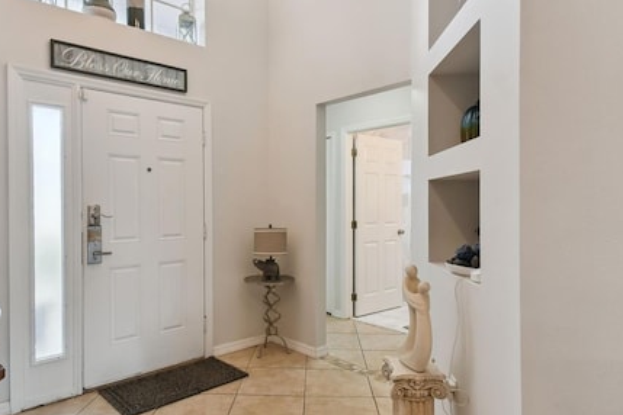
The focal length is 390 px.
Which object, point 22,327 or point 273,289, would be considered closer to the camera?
point 22,327

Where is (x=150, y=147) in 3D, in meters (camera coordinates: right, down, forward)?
(-1.26, -0.47, 2.99)

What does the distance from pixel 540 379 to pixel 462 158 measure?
937mm

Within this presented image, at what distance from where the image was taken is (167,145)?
3081 mm

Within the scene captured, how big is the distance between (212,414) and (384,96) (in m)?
3.40

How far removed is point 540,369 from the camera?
1.26m

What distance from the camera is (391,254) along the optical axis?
5.06 meters

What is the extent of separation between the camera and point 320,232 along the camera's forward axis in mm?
3383

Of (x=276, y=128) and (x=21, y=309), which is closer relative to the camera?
(x=21, y=309)

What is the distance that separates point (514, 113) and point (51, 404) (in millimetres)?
3101

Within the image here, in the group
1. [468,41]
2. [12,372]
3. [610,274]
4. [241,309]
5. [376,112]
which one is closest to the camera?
[610,274]

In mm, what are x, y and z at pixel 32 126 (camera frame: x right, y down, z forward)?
(-1810, -523, 2480)

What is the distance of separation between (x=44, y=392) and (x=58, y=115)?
1.83m

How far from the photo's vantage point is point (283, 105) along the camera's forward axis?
3620 mm

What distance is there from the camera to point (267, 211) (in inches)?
148

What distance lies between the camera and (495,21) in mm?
1434

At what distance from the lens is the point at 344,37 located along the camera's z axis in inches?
124

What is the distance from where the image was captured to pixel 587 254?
121 cm

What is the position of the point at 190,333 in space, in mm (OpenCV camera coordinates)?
(-1010, 1047, 3237)

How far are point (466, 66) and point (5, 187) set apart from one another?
2.82 m

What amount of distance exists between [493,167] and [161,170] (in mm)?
2453

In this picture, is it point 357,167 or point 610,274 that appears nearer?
point 610,274

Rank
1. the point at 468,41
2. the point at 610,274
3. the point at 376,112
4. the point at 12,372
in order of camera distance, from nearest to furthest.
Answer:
the point at 610,274 → the point at 468,41 → the point at 12,372 → the point at 376,112
